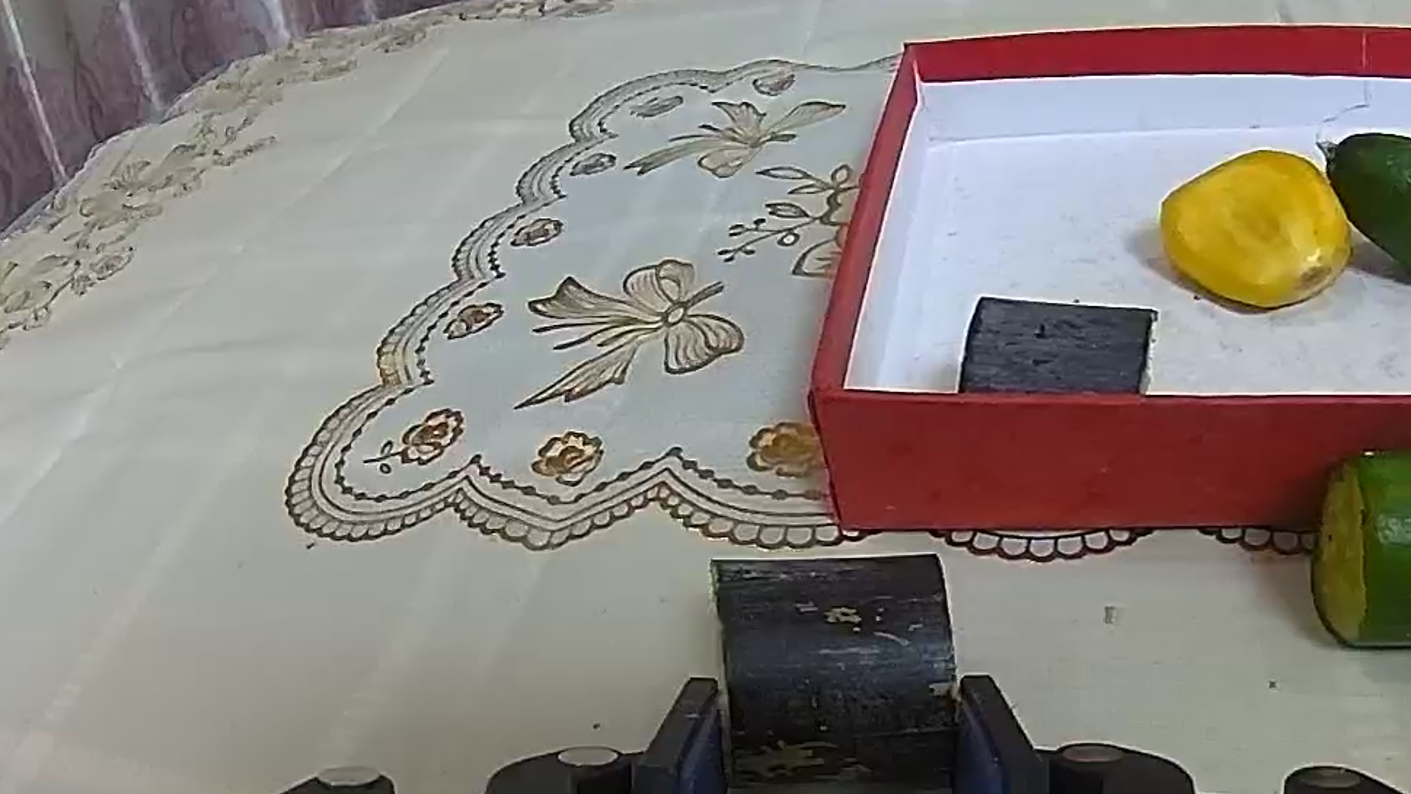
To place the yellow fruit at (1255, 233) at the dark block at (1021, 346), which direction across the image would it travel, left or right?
Left.
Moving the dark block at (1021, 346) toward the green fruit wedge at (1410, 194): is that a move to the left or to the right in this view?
Right.
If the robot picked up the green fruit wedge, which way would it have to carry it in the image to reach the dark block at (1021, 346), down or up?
Down.
